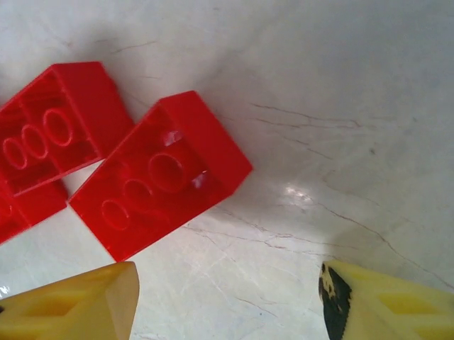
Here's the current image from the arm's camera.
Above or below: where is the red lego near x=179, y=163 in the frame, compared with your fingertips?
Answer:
The red lego near x=179, y=163 appears above the fingertips in the frame.
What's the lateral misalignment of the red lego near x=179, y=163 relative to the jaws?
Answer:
Close to 0.6 inches left.
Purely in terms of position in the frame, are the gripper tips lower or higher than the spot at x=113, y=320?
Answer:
The gripper tips are higher in the frame.
